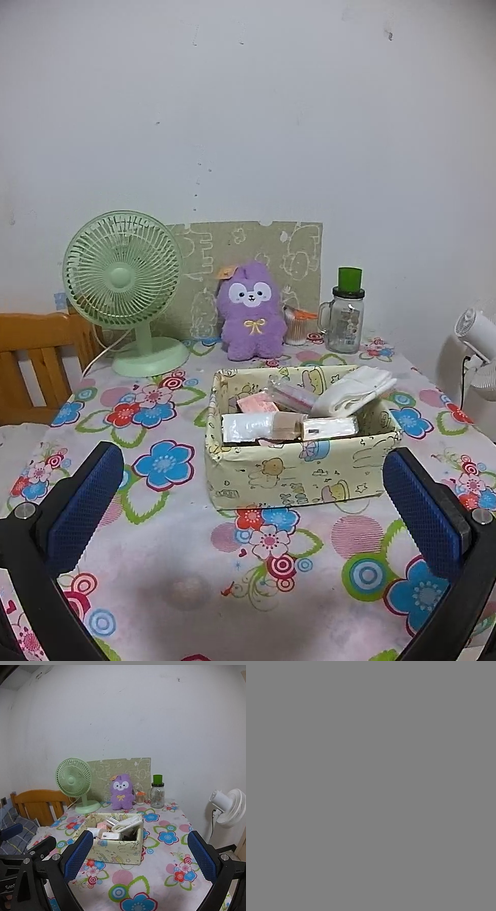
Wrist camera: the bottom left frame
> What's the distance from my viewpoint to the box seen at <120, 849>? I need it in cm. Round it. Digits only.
29
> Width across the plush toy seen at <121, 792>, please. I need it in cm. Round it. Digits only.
13
